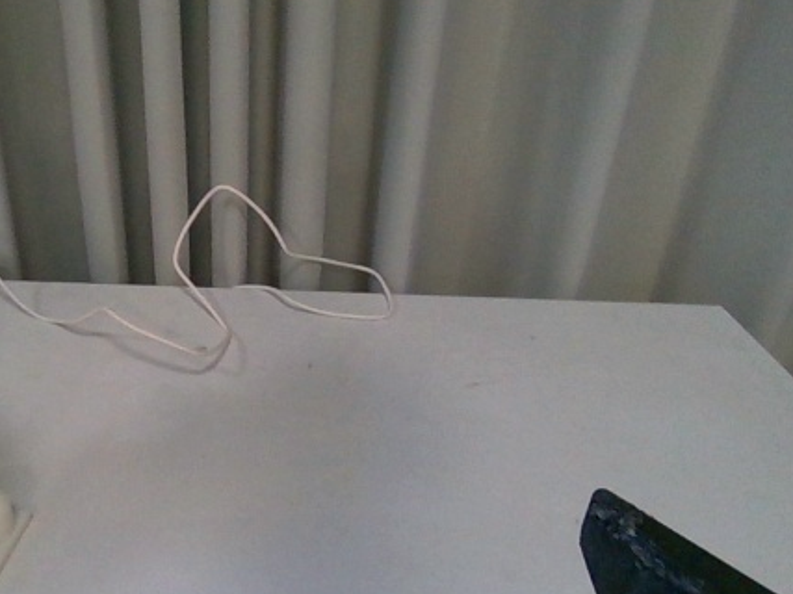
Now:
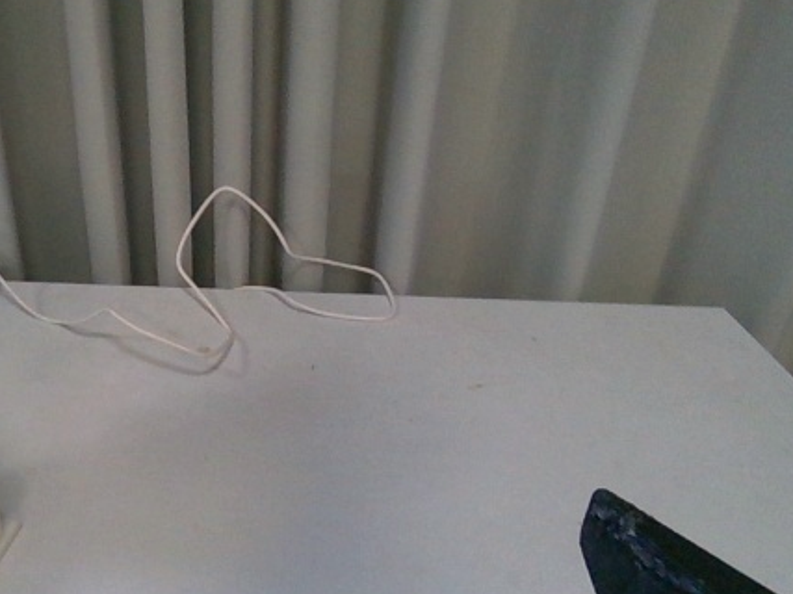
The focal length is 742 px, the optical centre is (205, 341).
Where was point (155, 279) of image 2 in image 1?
[152, 278]
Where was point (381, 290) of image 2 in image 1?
[379, 289]
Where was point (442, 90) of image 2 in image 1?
[440, 88]
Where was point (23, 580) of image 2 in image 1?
[19, 579]
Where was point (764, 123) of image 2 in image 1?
[761, 121]
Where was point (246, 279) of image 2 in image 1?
[243, 278]
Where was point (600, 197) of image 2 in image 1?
[598, 195]
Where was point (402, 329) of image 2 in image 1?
[399, 327]
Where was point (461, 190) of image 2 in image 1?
[458, 188]
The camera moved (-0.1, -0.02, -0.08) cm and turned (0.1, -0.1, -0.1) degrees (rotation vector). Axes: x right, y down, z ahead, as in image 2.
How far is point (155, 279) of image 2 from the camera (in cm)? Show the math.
In image 1: (152, 278)
Lens distortion: small
Without the rotation = (152, 278) rotated by (-0.1, 0.1, 0.1) degrees = (153, 279)
Disparity in x = 153 - 155 = -2 px, too small to triangulate
Estimated depth ≈ 63.0 cm
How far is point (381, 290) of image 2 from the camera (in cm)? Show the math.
In image 1: (379, 289)
Lens distortion: small
Without the rotation = (379, 289) rotated by (-0.1, 0.1, 0.1) degrees = (380, 291)
Disparity in x = 380 - 381 = -1 px, too small to triangulate
Estimated depth ≈ 59.3 cm
